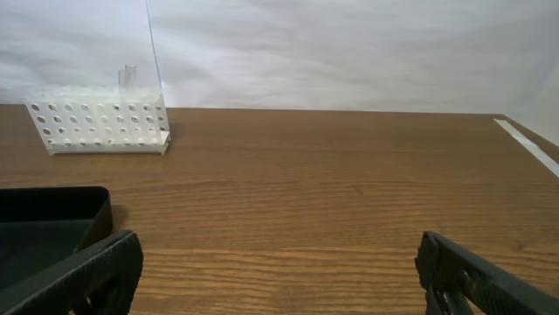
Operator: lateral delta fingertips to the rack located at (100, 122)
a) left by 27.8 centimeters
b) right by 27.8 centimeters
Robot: a
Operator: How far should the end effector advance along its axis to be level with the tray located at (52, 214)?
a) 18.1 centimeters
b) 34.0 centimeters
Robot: a
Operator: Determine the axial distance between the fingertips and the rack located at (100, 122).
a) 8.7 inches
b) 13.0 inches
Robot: b
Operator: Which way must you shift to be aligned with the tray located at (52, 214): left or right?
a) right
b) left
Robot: b
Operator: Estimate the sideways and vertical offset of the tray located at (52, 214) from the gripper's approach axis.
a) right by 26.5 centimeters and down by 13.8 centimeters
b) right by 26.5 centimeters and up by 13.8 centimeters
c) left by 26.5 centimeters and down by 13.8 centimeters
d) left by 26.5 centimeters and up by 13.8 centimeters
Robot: c
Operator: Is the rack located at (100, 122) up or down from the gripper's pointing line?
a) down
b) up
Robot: a
